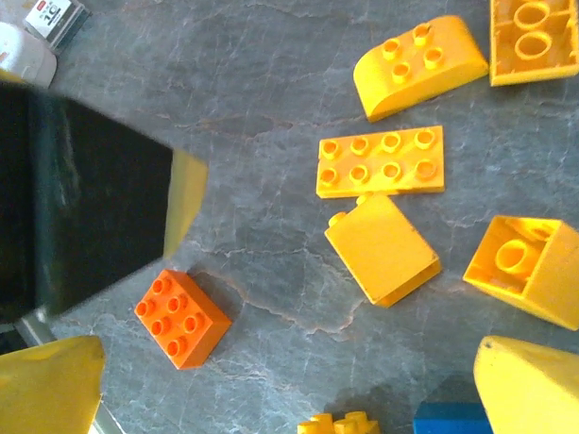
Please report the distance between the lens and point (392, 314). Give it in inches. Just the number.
6.9

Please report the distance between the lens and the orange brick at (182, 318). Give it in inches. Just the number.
7.8

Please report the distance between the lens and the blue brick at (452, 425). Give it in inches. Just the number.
5.0

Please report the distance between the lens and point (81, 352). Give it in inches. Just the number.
3.3

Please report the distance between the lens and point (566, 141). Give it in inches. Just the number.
6.4

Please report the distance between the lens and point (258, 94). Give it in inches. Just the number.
9.7

